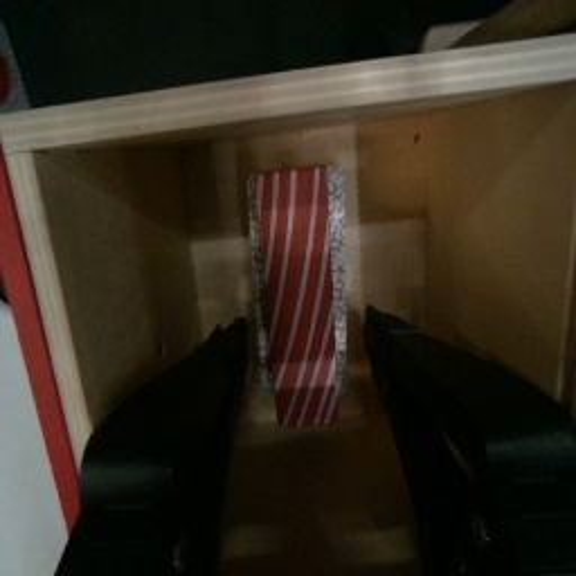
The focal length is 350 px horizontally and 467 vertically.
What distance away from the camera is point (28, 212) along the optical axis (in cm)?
7.1

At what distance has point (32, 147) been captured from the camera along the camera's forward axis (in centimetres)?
7.0

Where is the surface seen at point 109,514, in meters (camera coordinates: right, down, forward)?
(-0.036, 0.034, 0.071)

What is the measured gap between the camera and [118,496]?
7.1 centimetres

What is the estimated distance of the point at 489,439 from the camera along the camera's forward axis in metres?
0.071

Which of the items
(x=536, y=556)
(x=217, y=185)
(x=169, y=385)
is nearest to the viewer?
(x=536, y=556)

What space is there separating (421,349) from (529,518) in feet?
0.135

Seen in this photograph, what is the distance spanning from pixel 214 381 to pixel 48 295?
0.042 meters

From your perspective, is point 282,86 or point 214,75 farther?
point 214,75

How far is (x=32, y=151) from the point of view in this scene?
70 millimetres

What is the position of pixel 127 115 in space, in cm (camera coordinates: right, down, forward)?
(-3.2, -2.6, 6.9)

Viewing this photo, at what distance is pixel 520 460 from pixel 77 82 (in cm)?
19.5

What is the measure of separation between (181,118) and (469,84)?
0.184 ft

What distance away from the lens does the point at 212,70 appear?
15.6 centimetres

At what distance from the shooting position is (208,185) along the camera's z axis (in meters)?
0.154

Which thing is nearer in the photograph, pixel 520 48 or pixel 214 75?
pixel 520 48

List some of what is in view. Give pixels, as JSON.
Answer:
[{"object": "salmon sushi", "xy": [293, 291]}]

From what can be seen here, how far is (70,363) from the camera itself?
0.249 ft
